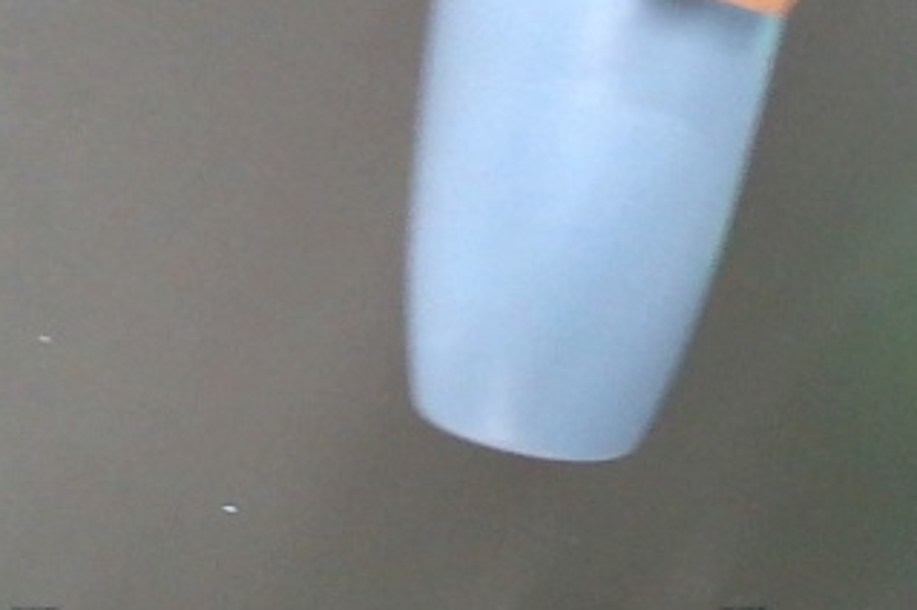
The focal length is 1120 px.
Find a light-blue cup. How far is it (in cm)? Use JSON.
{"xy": [590, 93], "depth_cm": 22.0}
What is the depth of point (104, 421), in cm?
66.4
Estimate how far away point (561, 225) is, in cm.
22.8
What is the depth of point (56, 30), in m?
0.54
